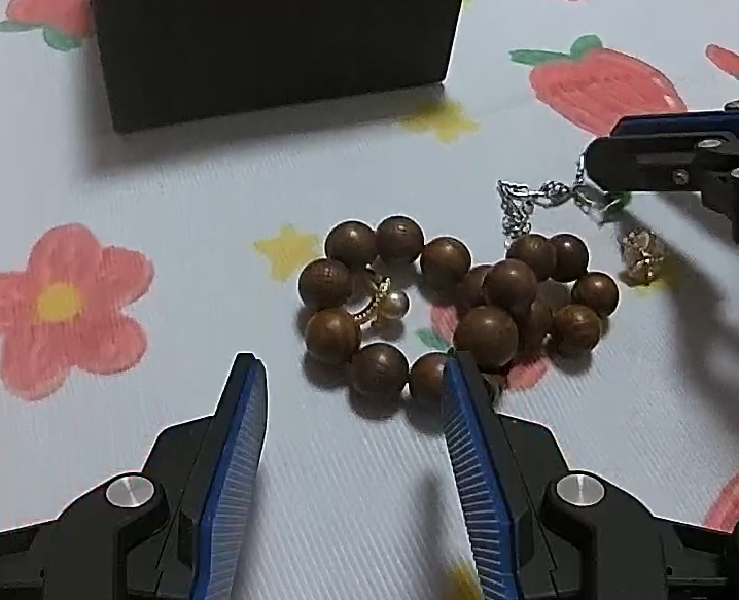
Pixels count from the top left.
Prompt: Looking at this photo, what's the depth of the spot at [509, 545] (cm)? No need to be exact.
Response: The spot at [509, 545] sits about 7 centimeters away.

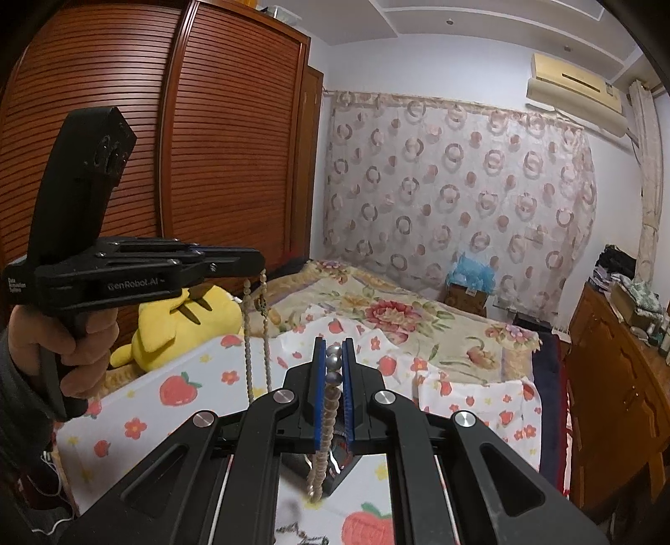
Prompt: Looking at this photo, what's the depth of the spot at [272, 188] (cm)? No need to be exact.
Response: The spot at [272, 188] sits about 122 centimeters away.

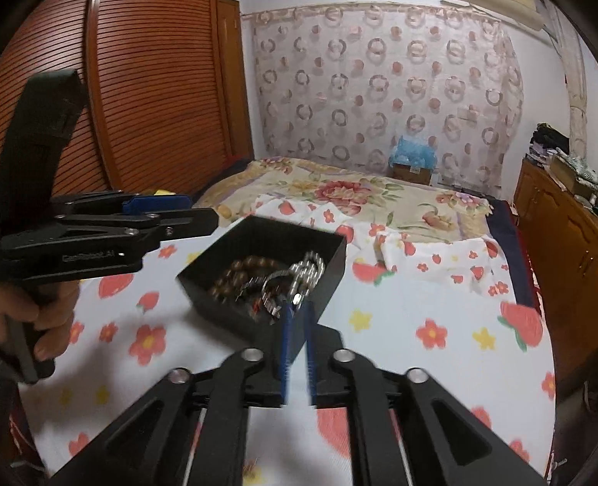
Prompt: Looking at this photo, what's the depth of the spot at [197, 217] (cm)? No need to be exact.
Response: The spot at [197, 217] sits about 14 centimeters away.

